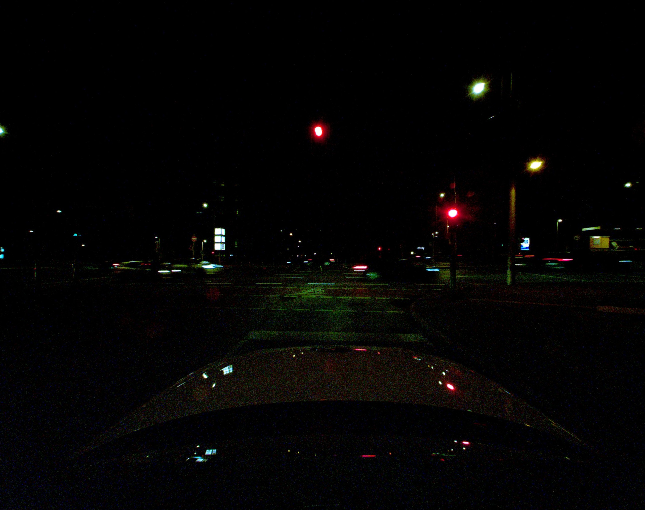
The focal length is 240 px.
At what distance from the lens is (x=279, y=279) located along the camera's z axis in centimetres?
1583

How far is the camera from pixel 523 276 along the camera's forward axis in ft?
50.6

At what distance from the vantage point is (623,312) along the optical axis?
5576 millimetres

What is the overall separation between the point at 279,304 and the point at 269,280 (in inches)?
318

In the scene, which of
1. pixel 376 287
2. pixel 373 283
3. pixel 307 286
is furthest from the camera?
pixel 373 283

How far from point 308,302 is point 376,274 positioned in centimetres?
764

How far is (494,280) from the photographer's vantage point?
14202 mm

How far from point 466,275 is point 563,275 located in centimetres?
530

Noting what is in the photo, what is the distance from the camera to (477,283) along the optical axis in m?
13.0

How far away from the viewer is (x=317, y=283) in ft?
45.1

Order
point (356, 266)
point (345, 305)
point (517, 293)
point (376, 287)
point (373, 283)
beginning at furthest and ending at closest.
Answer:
point (356, 266) → point (373, 283) → point (376, 287) → point (517, 293) → point (345, 305)

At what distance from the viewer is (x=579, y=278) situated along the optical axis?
13847 millimetres

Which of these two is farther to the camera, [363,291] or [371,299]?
[363,291]

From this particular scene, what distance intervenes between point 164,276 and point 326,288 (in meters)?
12.9

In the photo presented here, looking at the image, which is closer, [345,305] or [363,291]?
[345,305]

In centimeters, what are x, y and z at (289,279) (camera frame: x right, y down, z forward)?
(-245, 169, 1571)

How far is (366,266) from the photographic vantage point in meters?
14.6

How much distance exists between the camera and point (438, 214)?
5036 cm

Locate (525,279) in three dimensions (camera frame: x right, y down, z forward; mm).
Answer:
(11628, 1485, 14169)

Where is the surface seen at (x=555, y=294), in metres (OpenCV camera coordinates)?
(7.68, 1.36, 8.13)

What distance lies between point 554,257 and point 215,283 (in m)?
23.2

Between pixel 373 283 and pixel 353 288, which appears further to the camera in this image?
pixel 373 283

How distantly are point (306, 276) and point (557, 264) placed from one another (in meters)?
18.0
